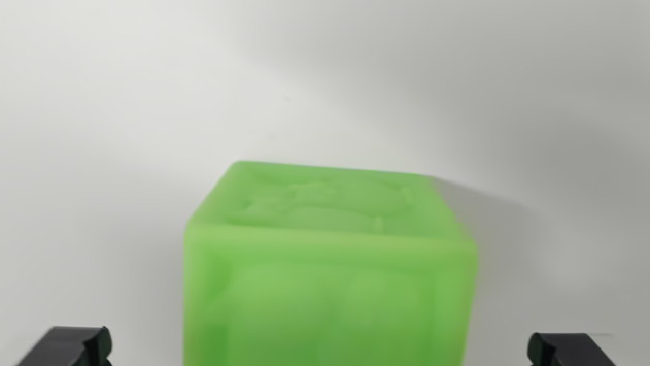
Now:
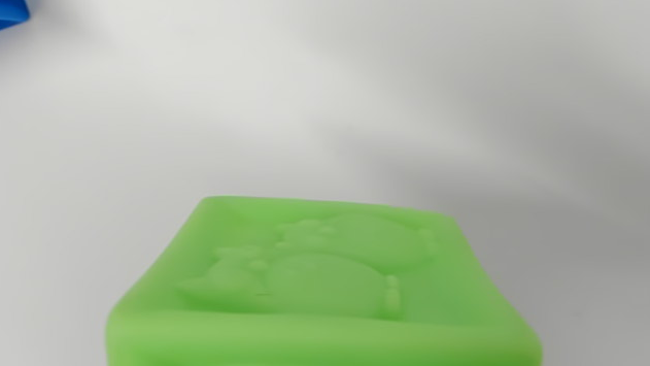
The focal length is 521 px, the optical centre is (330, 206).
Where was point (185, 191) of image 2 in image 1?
[39, 203]
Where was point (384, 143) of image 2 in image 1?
[338, 120]
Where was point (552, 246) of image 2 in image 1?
[598, 268]
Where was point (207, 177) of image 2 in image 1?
[70, 182]
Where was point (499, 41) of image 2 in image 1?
out of view
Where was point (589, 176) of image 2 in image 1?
out of view
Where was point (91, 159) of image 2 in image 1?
out of view
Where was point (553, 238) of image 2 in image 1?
[600, 255]
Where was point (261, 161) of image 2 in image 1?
[150, 154]
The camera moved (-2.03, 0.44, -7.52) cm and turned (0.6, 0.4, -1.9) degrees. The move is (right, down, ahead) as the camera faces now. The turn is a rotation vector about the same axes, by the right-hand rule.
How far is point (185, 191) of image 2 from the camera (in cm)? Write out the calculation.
In image 1: (39, 203)
Lens distortion: small
With the camera's turn undone = (39, 203) rotated by (-0.6, -0.4, 1.9) degrees = (34, 199)
Disparity in x = 34 - 185 = -151 px
Pixels from centre = 34 - 330 = -296 px
Depth = (focal length * move right - pixels from centre * move ahead) / disparity = (521 * (-2.03) - (-296) * (-7.52)) / (-151) = (-1057.63 - 2225.92) / (-151) = -3283.55 / (-151) = 21.7 cm
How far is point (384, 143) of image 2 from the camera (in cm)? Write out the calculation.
In image 1: (338, 120)
Lens distortion: small
With the camera's turn undone = (338, 120) rotated by (-0.6, -0.4, 1.9) degrees = (337, 126)
Disparity in x = 337 - 384 = -47 px
Pixels from centre = 337 - 330 = 7 px
Depth = (focal length * move right - pixels from centre * move ahead) / disparity = (521 * (-2.03) - 7 * (-7.52)) / (-47) = (-1057.63 - (-52.64)) / (-47) = -1004.99 / (-47) = 21.4 cm
